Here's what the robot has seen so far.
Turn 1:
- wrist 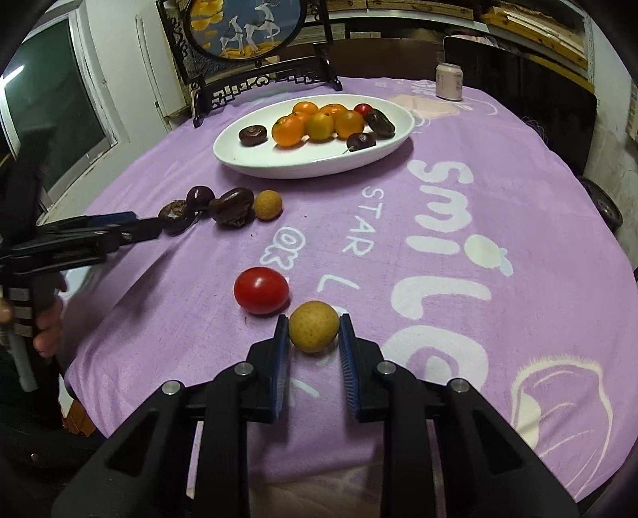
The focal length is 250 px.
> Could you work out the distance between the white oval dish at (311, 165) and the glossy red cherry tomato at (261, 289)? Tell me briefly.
Approximately 4.7 inches.
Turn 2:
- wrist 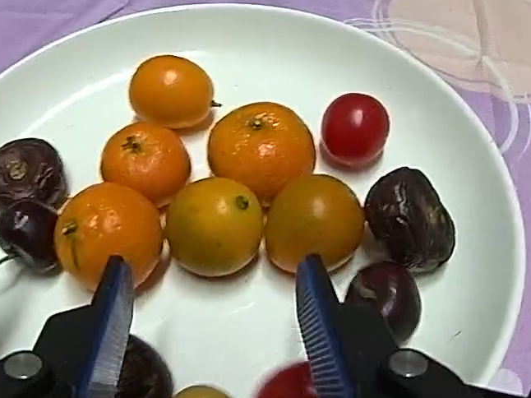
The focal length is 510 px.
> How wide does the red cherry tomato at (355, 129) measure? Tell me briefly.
Approximately 1.2 inches.
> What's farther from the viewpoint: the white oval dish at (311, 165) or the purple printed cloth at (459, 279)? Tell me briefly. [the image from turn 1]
It's the white oval dish.
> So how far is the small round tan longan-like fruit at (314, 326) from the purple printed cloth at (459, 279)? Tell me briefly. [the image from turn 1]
My estimate is 4.0 inches.
